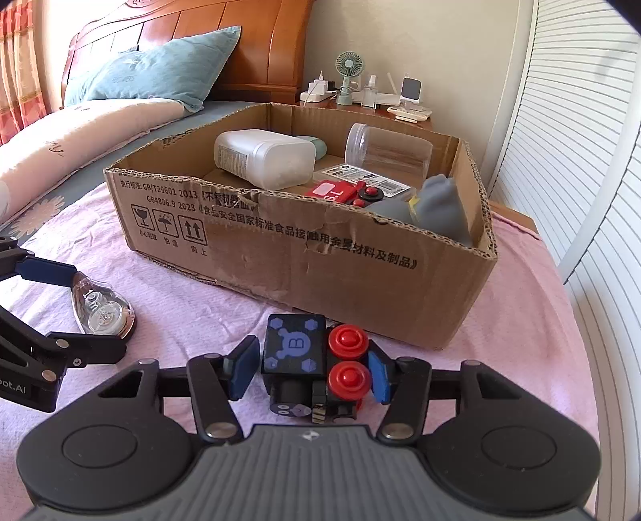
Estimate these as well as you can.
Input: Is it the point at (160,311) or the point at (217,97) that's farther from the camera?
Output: The point at (217,97).
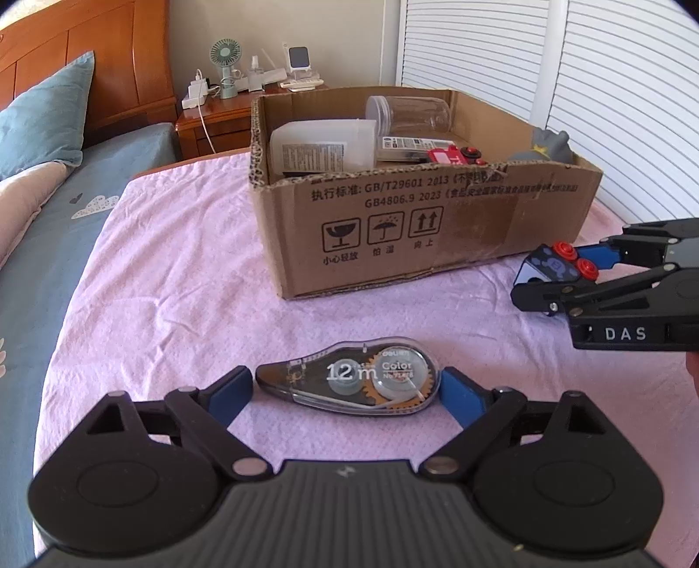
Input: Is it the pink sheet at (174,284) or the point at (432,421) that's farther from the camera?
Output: The pink sheet at (174,284).
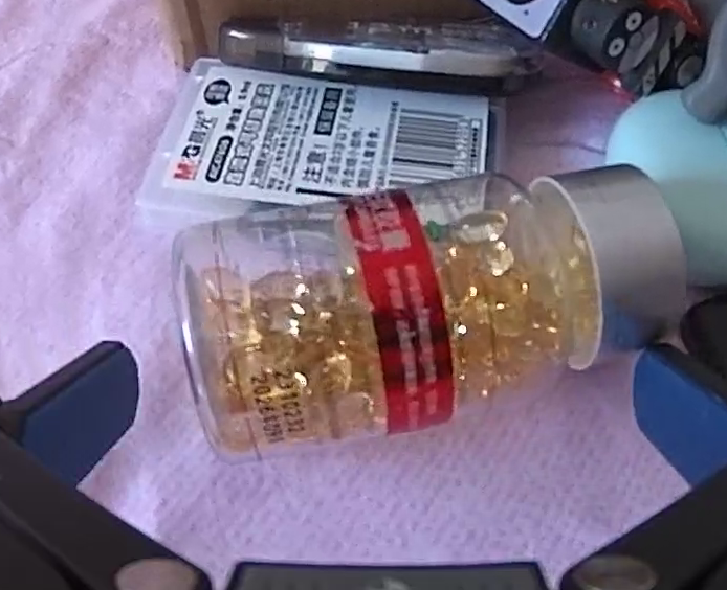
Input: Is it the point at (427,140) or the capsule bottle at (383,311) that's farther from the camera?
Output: The point at (427,140).
